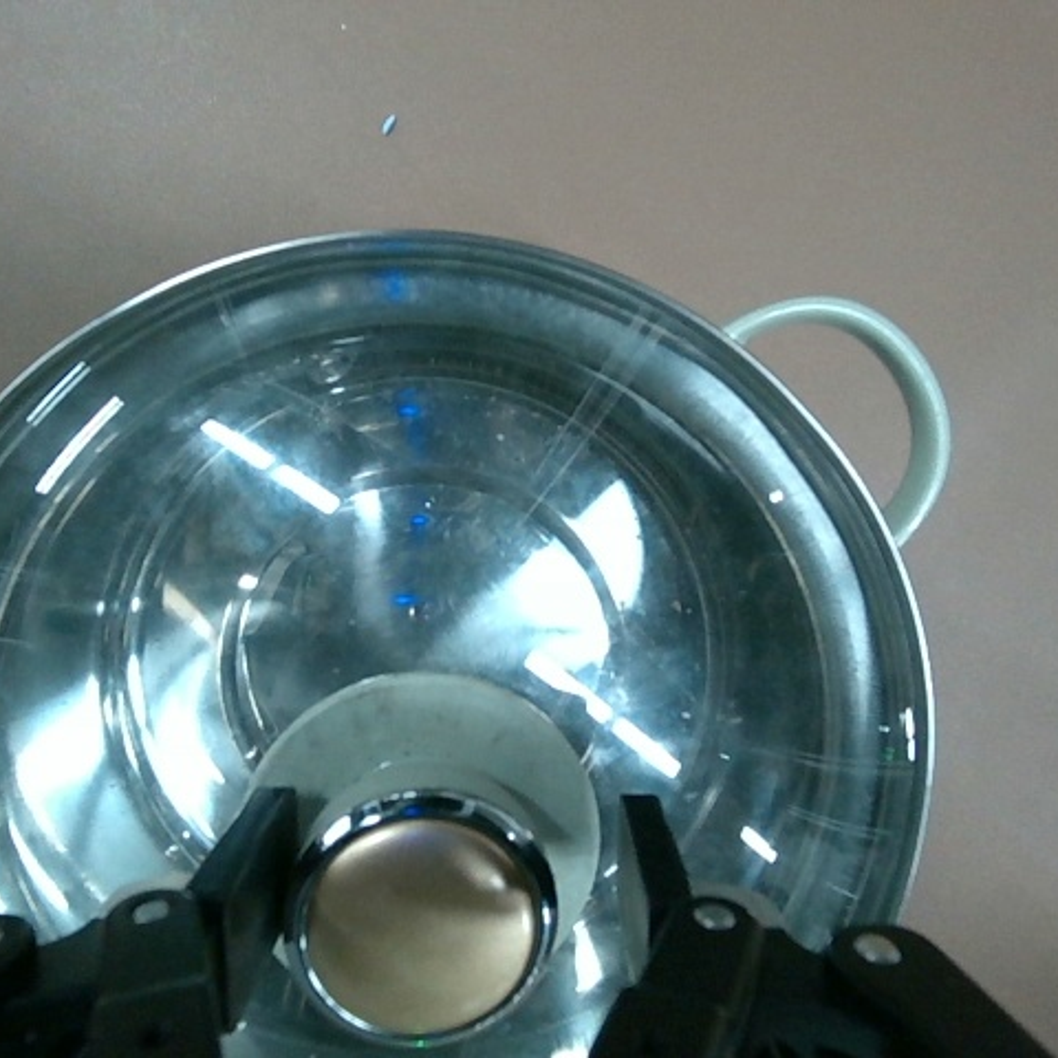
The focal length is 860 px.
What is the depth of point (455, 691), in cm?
17.5
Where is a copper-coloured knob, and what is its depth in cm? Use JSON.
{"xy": [422, 909], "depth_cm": 14.3}
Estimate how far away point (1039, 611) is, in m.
0.345
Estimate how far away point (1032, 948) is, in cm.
36.4
